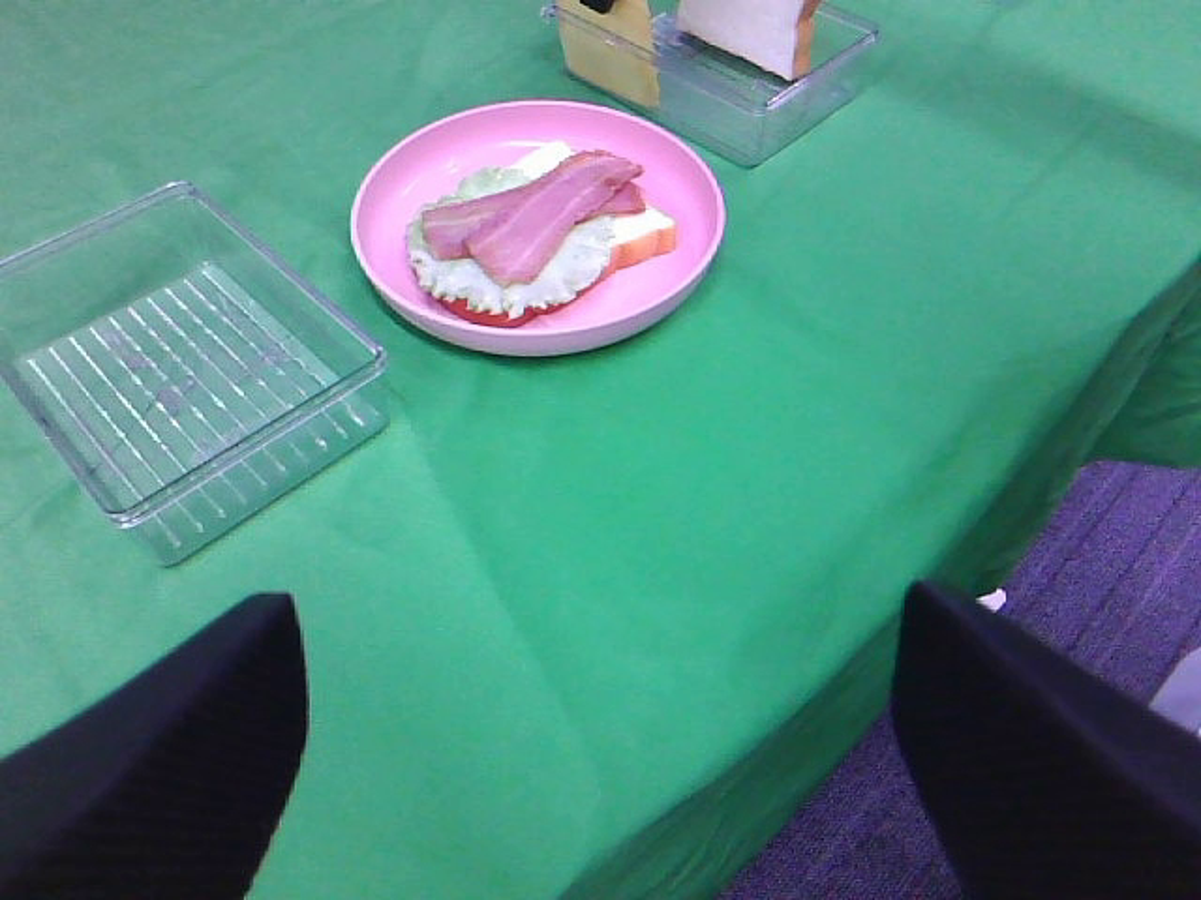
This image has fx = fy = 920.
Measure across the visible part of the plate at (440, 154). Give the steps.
Real size ≈ 20.7 cm
Edges: (351, 227), (723, 227)
Size in the image = 723 - 351 = 372 px
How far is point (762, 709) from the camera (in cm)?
37.6
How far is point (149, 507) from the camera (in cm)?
37.2
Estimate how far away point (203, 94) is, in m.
0.663
